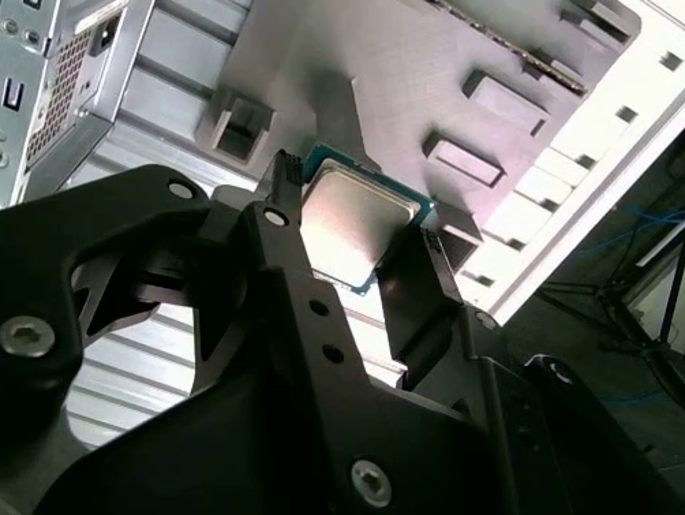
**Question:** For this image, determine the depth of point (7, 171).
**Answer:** 19.4 centimeters

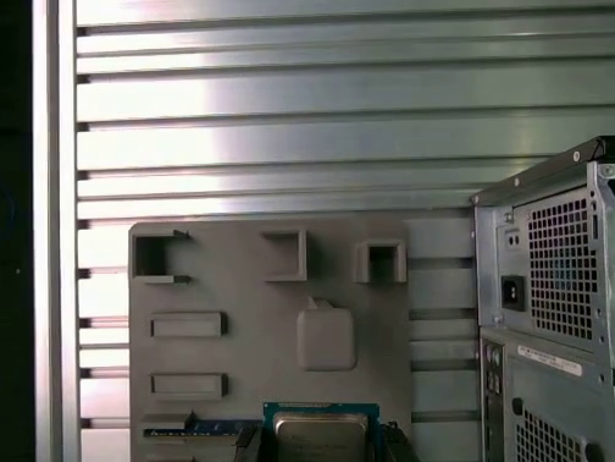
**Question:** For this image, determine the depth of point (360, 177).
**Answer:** 38.9 centimeters

